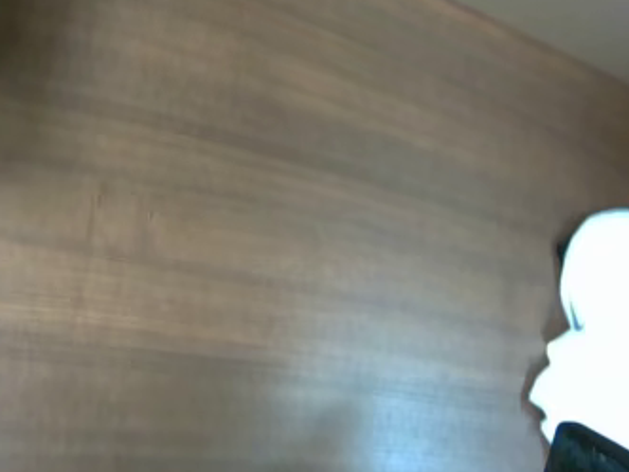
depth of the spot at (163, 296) About 0.391 metres
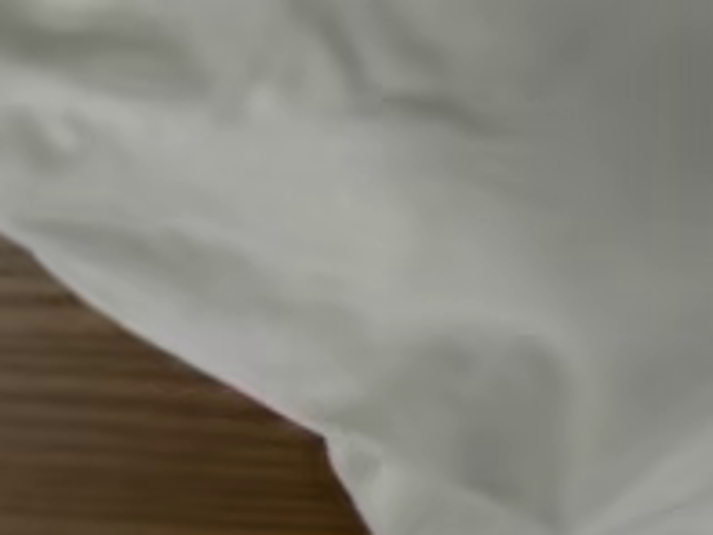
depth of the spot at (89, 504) About 0.278 metres
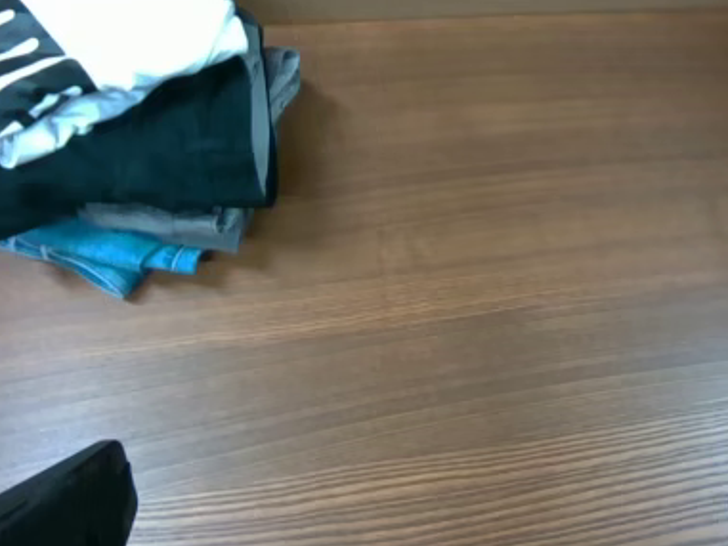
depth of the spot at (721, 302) About 0.596 metres
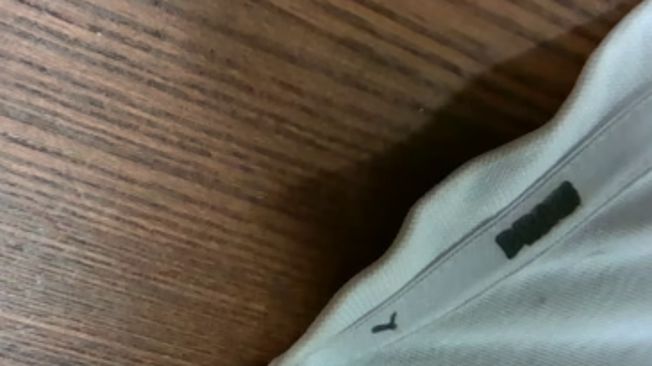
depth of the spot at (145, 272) About 0.091 metres
